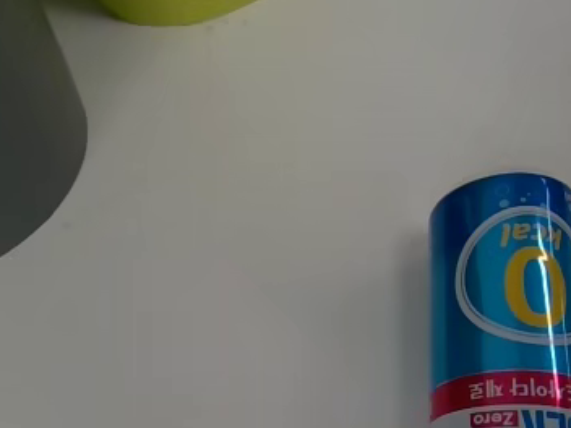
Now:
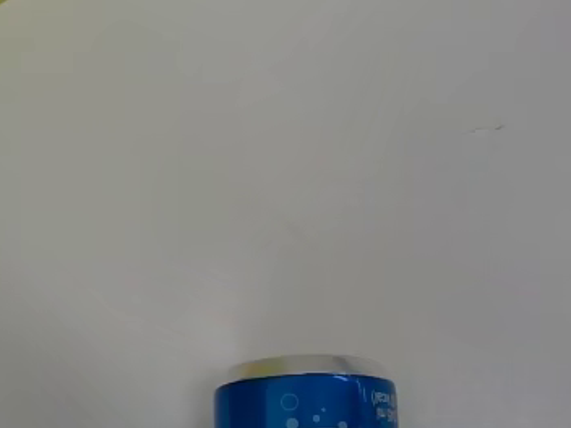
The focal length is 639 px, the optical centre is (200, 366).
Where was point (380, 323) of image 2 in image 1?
hidden
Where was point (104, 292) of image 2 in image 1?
[328, 180]
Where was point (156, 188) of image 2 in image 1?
[373, 113]
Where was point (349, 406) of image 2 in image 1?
[548, 195]
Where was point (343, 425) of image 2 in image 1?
[543, 205]
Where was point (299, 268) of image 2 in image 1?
[488, 162]
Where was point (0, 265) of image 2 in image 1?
[246, 163]
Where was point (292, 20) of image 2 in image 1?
[485, 4]
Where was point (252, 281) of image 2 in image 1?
[449, 171]
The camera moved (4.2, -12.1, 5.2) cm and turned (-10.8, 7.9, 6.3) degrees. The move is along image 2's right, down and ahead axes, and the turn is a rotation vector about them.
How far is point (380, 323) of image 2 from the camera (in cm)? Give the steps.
Same point in image 1: hidden, so can't triangulate
Depth ~ 21.1 cm
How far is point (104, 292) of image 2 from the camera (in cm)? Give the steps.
Same point in image 1: (328, 180)
Lens distortion: small
Without the rotation = (328, 180) rotated by (10.8, -7.9, -6.3) degrees = (215, 35)
Shift in y = 35 - 292 = -257 px
Pixels from centre = 35 - 366 = -331 px
Depth = (focal length * move down - pixels from centre * move ahead) / shift = (639 * (-12.1) - (-331) * 5.2) / (-257) = (-7731.9 - (-1721.2)) / (-257) = -6010.7 / (-257) = 23.4 cm
